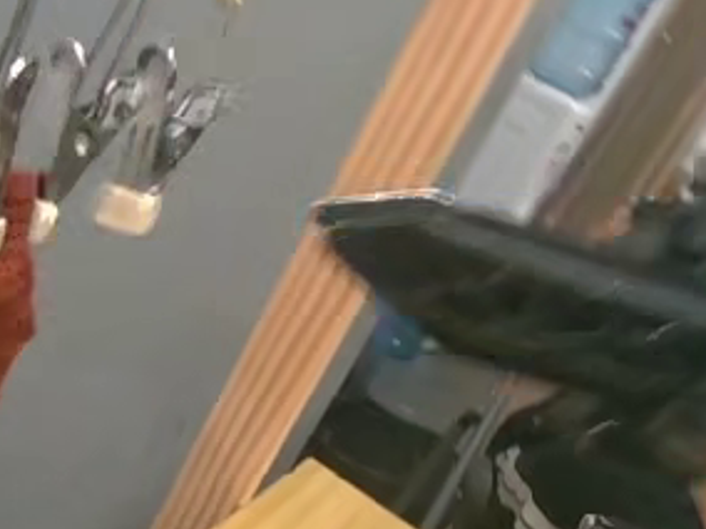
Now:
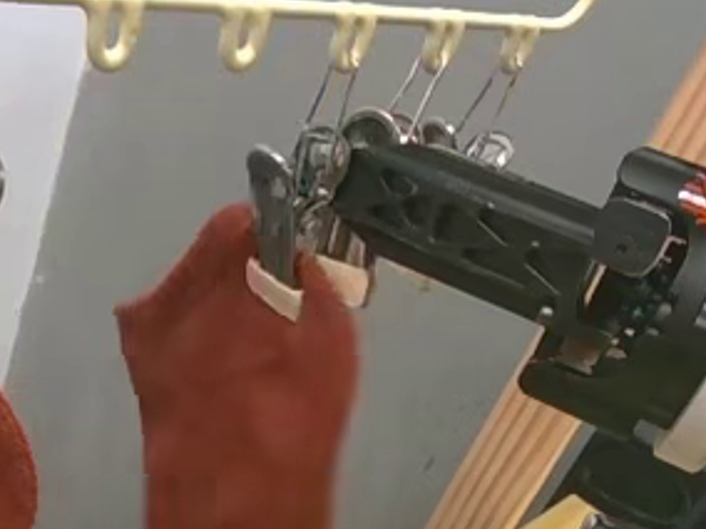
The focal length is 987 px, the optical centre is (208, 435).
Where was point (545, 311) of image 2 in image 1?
moved
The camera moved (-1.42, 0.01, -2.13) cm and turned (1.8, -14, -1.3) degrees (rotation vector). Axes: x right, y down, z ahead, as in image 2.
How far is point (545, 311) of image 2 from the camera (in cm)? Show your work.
Match in image 1: it moved, so can't triangulate
Depth by eye ≈ 19.6 cm
